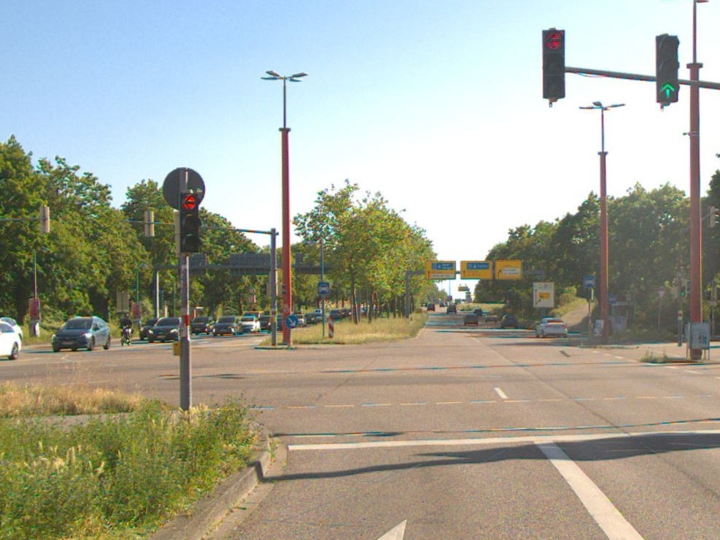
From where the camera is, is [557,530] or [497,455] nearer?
[557,530]

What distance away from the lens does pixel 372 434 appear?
1544cm

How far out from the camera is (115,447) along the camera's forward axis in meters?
9.52

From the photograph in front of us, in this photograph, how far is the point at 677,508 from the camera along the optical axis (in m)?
9.34

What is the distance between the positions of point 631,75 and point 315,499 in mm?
13055

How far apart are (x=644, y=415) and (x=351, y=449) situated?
6677 mm

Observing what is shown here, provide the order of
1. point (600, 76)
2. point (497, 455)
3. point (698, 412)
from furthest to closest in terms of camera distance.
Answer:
1. point (600, 76)
2. point (698, 412)
3. point (497, 455)

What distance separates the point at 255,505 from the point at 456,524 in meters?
1.85

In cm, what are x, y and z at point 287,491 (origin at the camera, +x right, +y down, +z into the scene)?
(-63, 185, 1040)

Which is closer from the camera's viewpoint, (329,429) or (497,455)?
(497,455)

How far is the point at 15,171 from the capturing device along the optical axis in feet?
252

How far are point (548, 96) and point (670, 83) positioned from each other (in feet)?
7.40

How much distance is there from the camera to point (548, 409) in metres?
19.8

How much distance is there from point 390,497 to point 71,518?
345 cm

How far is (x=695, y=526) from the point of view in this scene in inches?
334

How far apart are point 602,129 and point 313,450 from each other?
54.1m

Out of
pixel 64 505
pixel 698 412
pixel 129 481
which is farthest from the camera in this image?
pixel 698 412

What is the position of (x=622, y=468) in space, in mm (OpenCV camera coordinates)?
(2660, 1926, 11794)

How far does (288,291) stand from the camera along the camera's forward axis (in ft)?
192

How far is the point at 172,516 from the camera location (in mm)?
8100

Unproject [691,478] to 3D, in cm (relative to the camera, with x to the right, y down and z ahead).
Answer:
(314, 188, 1091)

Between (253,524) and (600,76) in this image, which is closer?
(253,524)

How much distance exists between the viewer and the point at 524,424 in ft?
55.6
